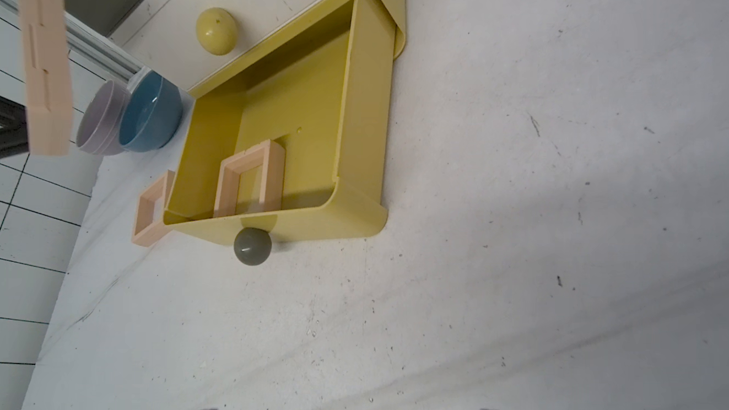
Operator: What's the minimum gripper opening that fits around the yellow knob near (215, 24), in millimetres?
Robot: Approximately 28 mm.
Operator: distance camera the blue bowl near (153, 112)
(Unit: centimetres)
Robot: Roughly 48.2 cm from the viewpoint.
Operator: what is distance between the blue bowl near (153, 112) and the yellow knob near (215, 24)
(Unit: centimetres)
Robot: Straight line: 27.8 cm.
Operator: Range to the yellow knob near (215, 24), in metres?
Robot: Roughly 0.256 m.
